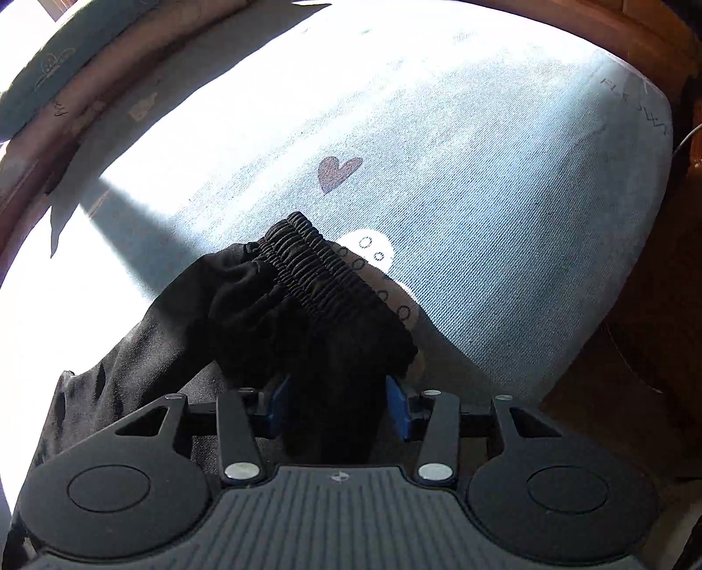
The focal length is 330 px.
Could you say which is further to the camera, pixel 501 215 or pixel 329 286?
pixel 501 215

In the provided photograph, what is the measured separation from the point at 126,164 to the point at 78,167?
26.4 centimetres

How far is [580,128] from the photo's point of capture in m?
0.205

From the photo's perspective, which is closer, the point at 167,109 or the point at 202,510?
the point at 202,510

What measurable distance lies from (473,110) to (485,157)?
0.062 m

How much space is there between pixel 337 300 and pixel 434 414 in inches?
3.55

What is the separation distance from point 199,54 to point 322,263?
2.182 feet

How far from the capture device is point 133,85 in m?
0.582

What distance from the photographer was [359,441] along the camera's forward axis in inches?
5.43

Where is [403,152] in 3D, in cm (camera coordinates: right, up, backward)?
(4.7, 12.0, -23.9)

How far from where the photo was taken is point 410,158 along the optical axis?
0.770 ft

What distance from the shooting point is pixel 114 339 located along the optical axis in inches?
10.19

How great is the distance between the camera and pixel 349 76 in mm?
301

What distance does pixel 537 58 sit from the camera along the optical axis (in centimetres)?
24.9

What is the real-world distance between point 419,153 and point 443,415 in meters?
0.215

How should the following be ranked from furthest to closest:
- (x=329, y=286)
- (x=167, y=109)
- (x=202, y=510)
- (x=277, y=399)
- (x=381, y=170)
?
1. (x=167, y=109)
2. (x=381, y=170)
3. (x=329, y=286)
4. (x=277, y=399)
5. (x=202, y=510)

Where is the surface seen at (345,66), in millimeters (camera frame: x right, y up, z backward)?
(1, 277, -312)

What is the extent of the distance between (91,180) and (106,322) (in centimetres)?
33.3

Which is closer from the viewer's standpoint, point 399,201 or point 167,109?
point 399,201

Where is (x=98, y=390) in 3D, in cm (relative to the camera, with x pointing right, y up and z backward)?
(-18.7, -6.7, -18.9)

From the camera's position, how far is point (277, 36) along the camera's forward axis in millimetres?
410

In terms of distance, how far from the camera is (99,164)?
1.399 ft

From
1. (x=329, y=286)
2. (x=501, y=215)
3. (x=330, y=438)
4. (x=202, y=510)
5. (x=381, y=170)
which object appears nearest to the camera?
(x=202, y=510)
